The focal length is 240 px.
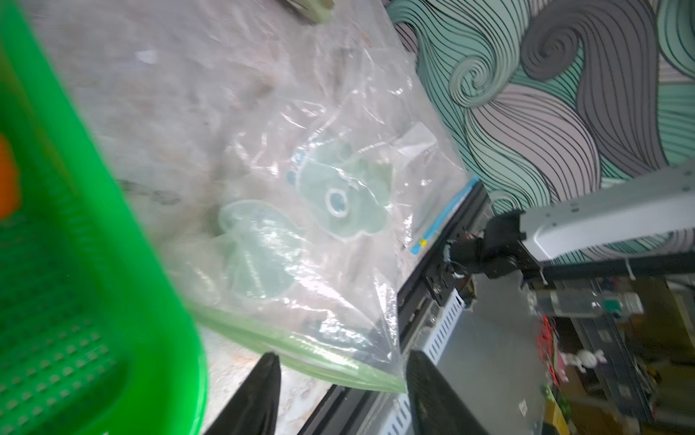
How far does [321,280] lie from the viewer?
30.6 cm

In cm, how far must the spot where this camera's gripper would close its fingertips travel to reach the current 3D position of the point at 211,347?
19.0

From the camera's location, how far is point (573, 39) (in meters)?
0.473

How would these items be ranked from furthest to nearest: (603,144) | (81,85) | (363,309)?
(603,144), (363,309), (81,85)

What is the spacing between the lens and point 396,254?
1.307 feet

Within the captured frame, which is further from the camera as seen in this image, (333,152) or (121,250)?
(333,152)

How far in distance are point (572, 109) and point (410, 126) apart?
1.117ft

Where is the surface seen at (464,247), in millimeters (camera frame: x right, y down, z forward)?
(222, 48, 448)

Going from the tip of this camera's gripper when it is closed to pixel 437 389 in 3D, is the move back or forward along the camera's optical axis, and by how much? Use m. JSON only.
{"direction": "back", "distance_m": 0.026}

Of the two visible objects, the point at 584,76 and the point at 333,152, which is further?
the point at 584,76

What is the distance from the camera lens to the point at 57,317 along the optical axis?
0.171 metres

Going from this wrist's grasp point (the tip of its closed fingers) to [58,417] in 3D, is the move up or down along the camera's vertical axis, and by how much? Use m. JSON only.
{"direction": "down", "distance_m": 0.074}

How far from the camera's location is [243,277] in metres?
0.255

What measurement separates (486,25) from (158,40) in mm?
625

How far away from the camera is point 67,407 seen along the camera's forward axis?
166mm

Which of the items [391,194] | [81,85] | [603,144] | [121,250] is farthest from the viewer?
[603,144]

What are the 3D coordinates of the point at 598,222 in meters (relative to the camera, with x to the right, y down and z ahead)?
(0.314, 0.004, 0.300)

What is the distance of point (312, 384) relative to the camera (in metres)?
0.272

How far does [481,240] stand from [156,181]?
1.566ft

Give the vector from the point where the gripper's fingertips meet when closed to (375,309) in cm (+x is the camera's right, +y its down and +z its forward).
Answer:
(4.5, 7.0, 25.1)

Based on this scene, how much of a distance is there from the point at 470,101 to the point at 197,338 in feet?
2.330

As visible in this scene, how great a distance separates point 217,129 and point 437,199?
413 millimetres

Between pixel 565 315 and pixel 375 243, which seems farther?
pixel 565 315

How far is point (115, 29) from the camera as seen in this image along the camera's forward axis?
23.8 cm

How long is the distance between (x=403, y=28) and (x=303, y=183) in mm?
562

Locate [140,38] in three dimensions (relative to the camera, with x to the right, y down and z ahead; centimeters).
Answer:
(-20.9, -17.3, 24.9)

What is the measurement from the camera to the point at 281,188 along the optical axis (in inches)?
11.88
